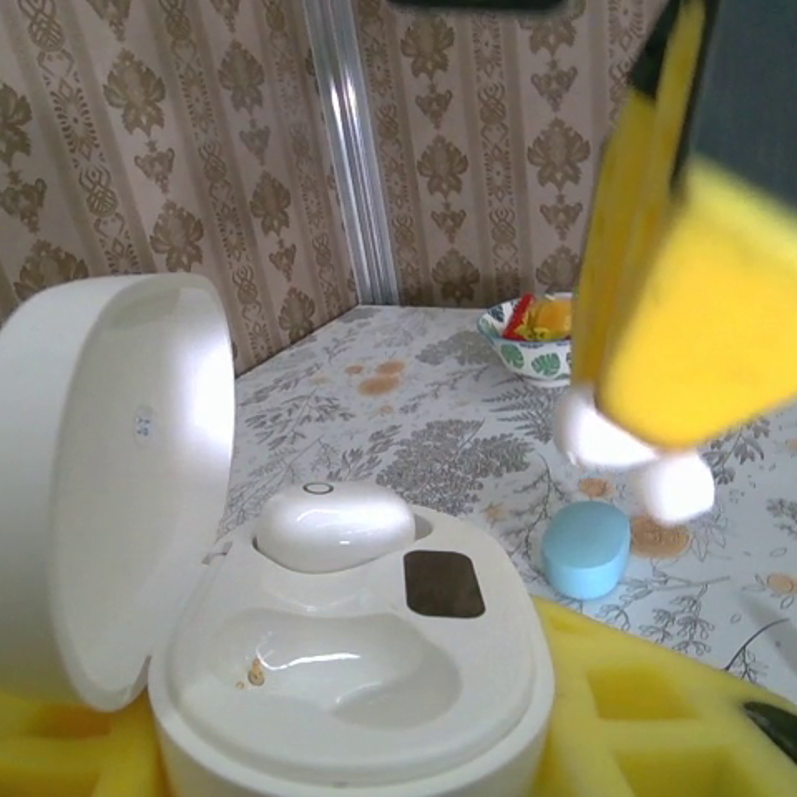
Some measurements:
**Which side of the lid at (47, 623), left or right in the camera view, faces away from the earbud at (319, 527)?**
left

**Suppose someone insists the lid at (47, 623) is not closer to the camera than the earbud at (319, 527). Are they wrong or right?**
wrong

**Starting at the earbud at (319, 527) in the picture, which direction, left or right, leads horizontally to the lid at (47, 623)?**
left

